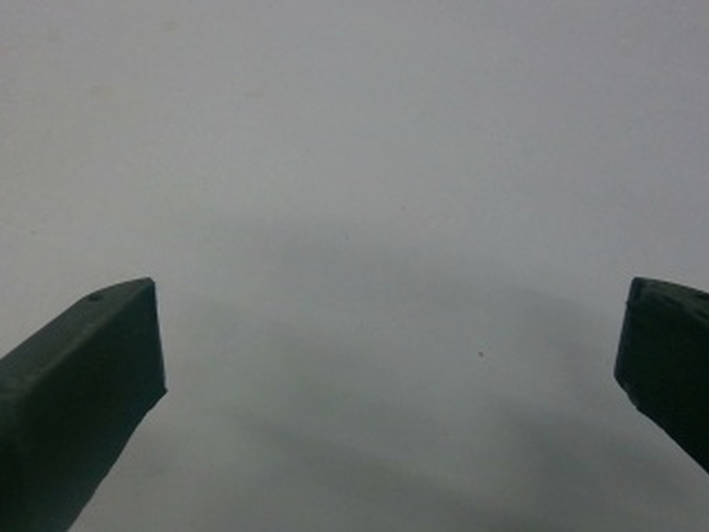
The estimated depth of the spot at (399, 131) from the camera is 165 millimeters.
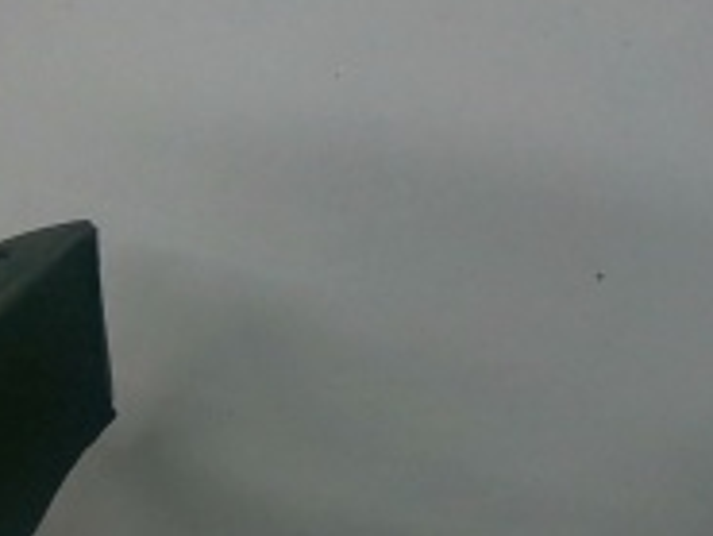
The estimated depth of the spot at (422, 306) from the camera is 113 millimeters.
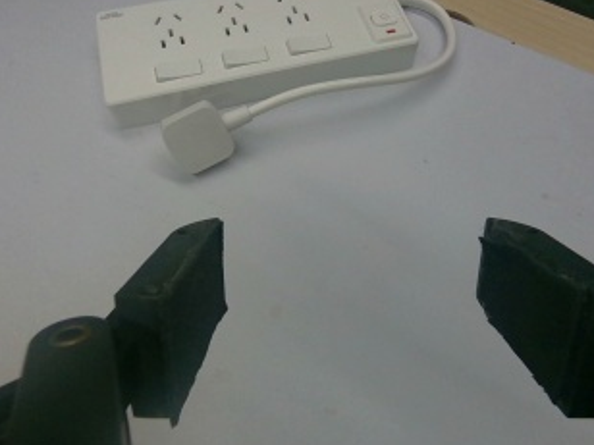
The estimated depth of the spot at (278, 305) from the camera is 232 millimeters.
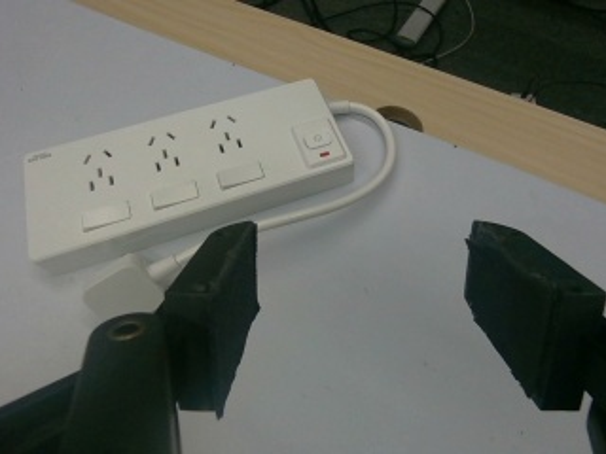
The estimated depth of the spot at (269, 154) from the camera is 284 millimeters.
